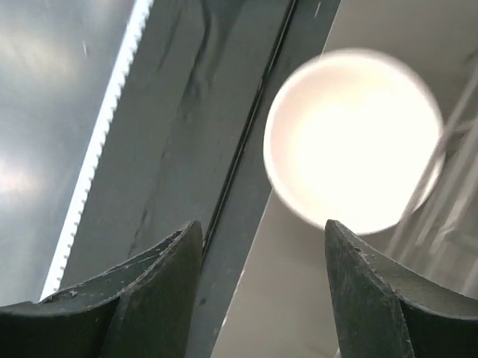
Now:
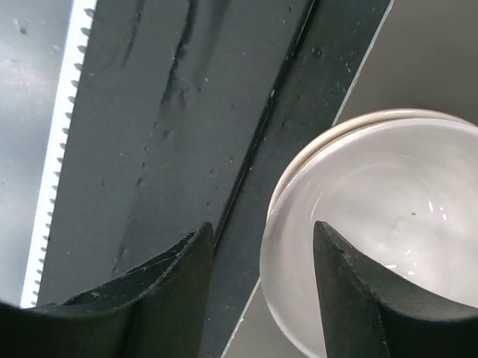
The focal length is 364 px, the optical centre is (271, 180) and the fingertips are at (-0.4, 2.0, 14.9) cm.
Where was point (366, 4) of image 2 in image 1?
[317, 29]
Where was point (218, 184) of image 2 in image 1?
[223, 153]
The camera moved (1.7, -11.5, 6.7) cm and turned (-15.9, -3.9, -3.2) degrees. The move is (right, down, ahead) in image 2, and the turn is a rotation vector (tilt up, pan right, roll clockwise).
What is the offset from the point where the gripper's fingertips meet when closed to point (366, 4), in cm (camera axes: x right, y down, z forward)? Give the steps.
Same point in image 1: (317, 29)
Lens distortion: small
Without the rotation = (317, 29) rotated by (15.9, 3.9, 3.2) degrees = (366, -108)
Parallax in y = -108 - 4 = -112 px
Pixels from centre = -108 - 180 = -288 px
Depth = (focal length × move down - pixels from centre × move ahead) / parallax = (364 × (-11.5) - (-288) × 6.7) / (-112) = (-4186 - (-1929.6)) / (-112) = -2256.4 / (-112) = 20.1 cm
Right of the camera = (x - centre x) × depth / focal length = (366 - 271) × 20.1 / 364 = 5.2 cm
Down from the camera = (y - centre y) × depth / focal length = (4 - 180) × 20.1 / 364 = -9.7 cm
Offset = (right, down, depth) - fingertips = (5.2, -9.7, 20.1) - (-0.4, 2.0, 14.9) = (5.6, -11.7, 5.2) cm
Is that point where the fingertips would close? no
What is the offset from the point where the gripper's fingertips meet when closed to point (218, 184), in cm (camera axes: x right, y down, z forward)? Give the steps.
Same point in image 1: (223, 153)
Lens distortion: small
Without the rotation = (223, 153) rotated by (15.9, 3.9, 3.2) degrees = (251, 45)
Parallax in y = 45 - 184 = -139 px
Pixels from centre = 45 - 180 = -135 px
Depth = (focal length × move down - pixels from centre × move ahead) / parallax = (364 × (-11.5) - (-135) × 6.7) / (-139) = (-4186 - (-904.5)) / (-139) = -3281.5 / (-139) = 23.6 cm
Right of the camera = (x - centre x) × depth / focal length = (218 - 271) × 23.6 / 364 = -3.4 cm
Down from the camera = (y - centre y) × depth / focal length = (184 - 180) × 23.6 / 364 = 0.3 cm
Offset = (right, down, depth) - fingertips = (-3.4, 0.3, 23.6) - (-0.4, 2.0, 14.9) = (-3.0, -1.7, 8.7) cm
Is that point where the fingertips would close? no
